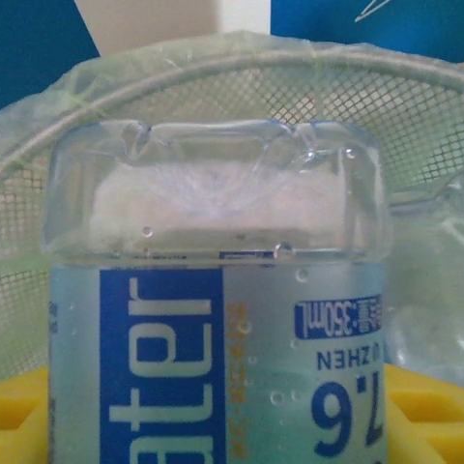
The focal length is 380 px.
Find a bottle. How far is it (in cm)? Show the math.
Pixel: (217, 250)
Edge pixels: (50, 291), (382, 291)
Size in the image = 382 − 50 = 332 px
True size ≈ 5.1 cm
Distance = focal length × true size / size in the image = 380 × 5.1 / 332 = 5.8 cm
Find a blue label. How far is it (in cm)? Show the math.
Pixel: (161, 318)
Edge pixels: (101, 366), (224, 366)
Size in the image = 224 − 101 = 123 px
True size ≈ 1.8 cm
Distance = focal length × true size / size in the image = 380 × 1.8 / 123 = 5.6 cm
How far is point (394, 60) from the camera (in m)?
0.130
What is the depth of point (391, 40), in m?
0.287
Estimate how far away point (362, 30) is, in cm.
27.8
